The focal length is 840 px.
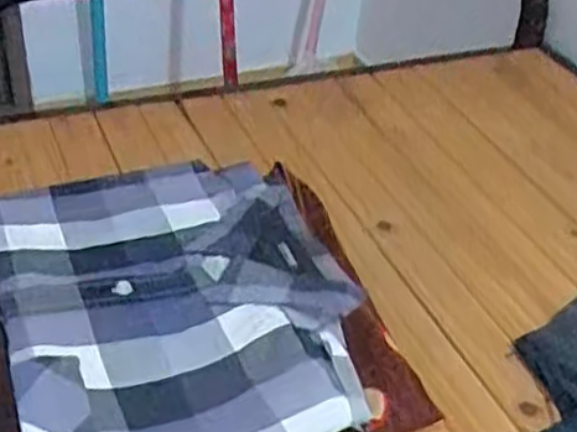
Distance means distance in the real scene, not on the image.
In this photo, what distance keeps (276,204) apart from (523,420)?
27.9 centimetres

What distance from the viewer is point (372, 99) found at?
104.3 centimetres

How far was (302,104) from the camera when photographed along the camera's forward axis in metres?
1.070

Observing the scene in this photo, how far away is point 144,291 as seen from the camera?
644mm

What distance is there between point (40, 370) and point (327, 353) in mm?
195

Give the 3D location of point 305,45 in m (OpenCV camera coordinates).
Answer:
(0.034, -0.349, 1.732)

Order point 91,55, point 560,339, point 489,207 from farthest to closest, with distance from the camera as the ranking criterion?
point 91,55, point 489,207, point 560,339

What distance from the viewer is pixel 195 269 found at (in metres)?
0.673

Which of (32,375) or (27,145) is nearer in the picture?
(32,375)

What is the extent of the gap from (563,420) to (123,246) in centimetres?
37.4

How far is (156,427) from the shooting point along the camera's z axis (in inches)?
21.39

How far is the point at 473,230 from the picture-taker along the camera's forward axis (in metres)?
1.050

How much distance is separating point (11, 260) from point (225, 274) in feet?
0.553

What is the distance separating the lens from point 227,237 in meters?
0.710

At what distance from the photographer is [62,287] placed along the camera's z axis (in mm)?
630

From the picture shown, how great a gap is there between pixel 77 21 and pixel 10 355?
771 millimetres

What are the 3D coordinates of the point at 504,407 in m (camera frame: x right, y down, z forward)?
(0.171, 0.152, 0.662)

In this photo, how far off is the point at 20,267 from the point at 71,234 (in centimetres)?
5.9

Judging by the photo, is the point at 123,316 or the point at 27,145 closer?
the point at 123,316

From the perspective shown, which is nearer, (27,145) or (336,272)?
(336,272)

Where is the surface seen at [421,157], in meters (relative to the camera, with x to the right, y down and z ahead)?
(0.168, -0.073, 1.066)

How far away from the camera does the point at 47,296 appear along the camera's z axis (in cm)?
62.0

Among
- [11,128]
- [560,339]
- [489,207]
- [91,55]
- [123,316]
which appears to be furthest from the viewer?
[91,55]
